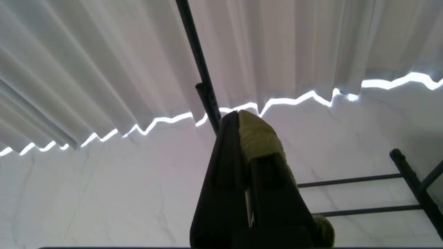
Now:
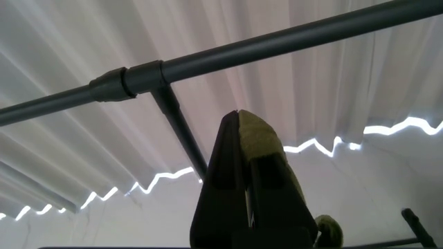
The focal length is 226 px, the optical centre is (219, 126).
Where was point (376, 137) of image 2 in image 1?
[375, 90]
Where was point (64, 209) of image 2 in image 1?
[66, 146]
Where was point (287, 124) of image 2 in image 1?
[286, 68]
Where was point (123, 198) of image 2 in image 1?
[121, 140]
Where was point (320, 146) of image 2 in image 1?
[319, 97]
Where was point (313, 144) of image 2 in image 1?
[311, 97]
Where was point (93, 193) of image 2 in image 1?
[93, 133]
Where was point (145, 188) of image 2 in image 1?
[143, 130]
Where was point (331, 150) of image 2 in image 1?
[329, 100]
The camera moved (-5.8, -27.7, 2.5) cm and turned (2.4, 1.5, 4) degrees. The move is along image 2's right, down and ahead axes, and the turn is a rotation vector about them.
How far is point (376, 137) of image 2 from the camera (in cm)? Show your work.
In image 1: (375, 90)
Lens distortion: small
Corrected for the turn = (375, 90) rotated by (-2.4, -1.5, -4) degrees = (363, 90)
Shift in y = 90 - 137 = -47 px
Pixels from centre = 90 - 126 = -36 px
Depth = (focal length * move down - pixels from centre * move ahead) / shift = (226 * (-27.7) - (-36) * 2.5) / (-47) = (-6260.2 - (-90)) / (-47) = -6170.2 / (-47) = 131.3 cm
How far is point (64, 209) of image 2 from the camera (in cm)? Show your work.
In image 1: (66, 146)
Lens distortion: small
Corrected for the turn = (66, 146) rotated by (-2.4, -1.5, -4) degrees = (58, 167)
Shift in y = 167 - 209 = -42 px
Pixels from centre = 167 - 126 = 41 px
Depth = (focal length * move down - pixels from centre * move ahead) / shift = (226 * (-27.7) - 41 * 2.5) / (-42) = (-6260.2 - 102.5) / (-42) = -6362.7 / (-42) = 151.5 cm
